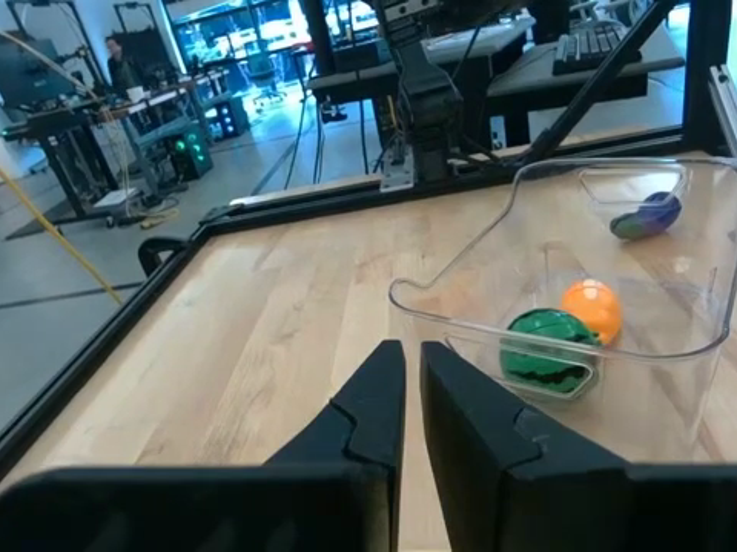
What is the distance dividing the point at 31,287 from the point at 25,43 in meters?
1.789

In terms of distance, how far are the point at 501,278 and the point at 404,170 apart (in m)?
0.355

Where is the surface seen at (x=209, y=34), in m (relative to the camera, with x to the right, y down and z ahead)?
(-1.429, -2.173, 4.460)

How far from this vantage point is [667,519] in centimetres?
3.6

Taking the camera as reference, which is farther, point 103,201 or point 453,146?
point 103,201

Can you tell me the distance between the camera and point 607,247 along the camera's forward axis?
50.1 centimetres

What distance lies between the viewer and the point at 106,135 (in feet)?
12.473

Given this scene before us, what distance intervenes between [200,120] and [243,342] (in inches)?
178.22

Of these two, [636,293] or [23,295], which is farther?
[23,295]

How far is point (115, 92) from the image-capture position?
377.2 cm

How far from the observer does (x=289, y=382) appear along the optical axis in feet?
1.367

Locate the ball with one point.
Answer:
[545, 341]

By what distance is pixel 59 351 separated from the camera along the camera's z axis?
226.7cm

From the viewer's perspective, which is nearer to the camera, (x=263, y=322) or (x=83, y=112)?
(x=263, y=322)

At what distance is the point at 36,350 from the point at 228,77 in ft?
10.757

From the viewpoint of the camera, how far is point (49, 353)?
2.268 m

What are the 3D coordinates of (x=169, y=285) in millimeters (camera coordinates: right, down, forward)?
(-261, 13, 652)

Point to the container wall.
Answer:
(734,230)

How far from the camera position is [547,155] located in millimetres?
714
